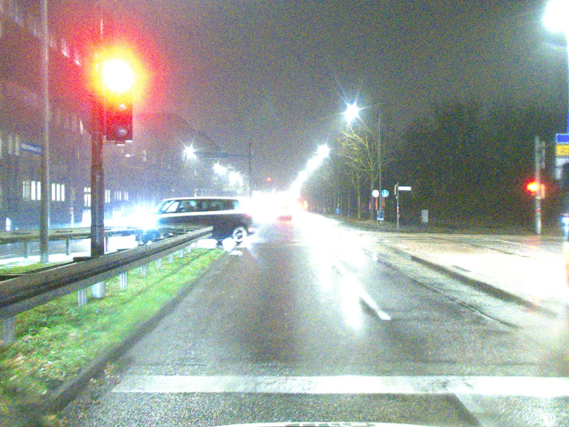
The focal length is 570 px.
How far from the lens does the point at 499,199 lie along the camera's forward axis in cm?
5122

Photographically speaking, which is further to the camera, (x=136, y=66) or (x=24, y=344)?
(x=136, y=66)

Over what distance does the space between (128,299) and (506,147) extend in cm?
5229

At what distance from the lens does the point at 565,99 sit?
25.7m

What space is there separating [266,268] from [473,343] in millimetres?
8606

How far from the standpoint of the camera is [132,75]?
28.2ft

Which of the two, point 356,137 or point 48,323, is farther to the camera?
point 356,137

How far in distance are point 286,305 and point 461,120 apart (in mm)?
64694

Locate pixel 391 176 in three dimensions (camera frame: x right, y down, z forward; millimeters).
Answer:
(9859, -3245, 52446)

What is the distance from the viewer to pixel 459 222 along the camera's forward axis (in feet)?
169

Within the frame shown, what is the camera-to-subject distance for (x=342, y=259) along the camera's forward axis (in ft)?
56.7

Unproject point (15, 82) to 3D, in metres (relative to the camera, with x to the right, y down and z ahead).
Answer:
(-23.87, -11.11, 51.65)

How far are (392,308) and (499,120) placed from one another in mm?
50270

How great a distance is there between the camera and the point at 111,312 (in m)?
7.29

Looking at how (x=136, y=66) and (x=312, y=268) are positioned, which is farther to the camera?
(x=312, y=268)

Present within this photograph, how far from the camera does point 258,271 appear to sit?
1433 cm

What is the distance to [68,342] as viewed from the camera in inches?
222

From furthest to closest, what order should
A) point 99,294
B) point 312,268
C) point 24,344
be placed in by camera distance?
1. point 312,268
2. point 99,294
3. point 24,344

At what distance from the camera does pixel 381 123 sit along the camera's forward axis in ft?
181

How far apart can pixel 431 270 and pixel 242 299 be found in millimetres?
6446

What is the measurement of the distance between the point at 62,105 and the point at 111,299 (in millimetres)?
59879

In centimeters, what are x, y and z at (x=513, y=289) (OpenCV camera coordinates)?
(450, 142, 1118)

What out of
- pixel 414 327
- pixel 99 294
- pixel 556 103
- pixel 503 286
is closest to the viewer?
pixel 414 327
